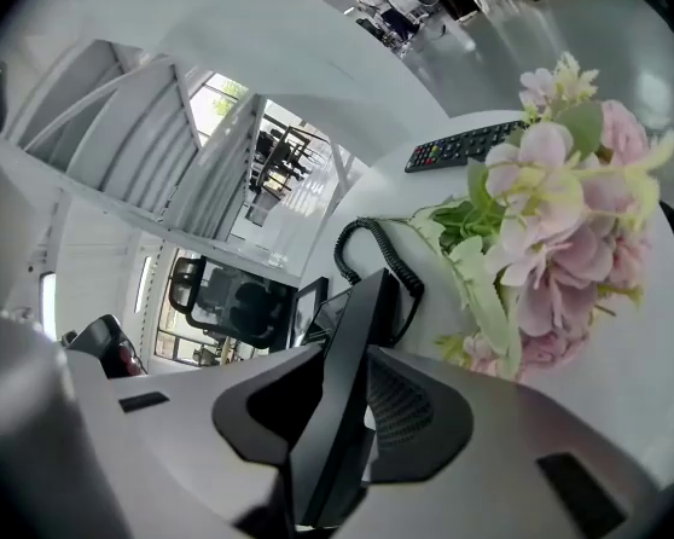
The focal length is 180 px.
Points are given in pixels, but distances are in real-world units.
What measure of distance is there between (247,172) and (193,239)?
1.051 m

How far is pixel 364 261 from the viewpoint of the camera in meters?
0.238

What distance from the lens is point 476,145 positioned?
0.392ft

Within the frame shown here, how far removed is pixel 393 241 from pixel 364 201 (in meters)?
0.127

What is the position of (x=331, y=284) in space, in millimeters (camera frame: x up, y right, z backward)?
(-24, -9, -293)

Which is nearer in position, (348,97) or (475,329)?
(475,329)

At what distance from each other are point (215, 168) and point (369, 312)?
77.0cm

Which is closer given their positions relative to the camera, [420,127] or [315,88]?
[315,88]

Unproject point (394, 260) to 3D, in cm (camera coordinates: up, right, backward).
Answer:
(0.9, 5.9, -18.1)

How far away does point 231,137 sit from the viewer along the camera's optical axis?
516 mm

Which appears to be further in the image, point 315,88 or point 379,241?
point 315,88

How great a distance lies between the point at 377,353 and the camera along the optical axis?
95mm

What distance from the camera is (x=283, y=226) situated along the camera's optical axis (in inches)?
43.25

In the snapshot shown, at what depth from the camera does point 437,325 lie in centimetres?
12.6

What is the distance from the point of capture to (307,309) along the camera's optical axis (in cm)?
31.9

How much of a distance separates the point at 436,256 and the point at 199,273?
3.853 ft

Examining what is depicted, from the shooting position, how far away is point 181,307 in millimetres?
910

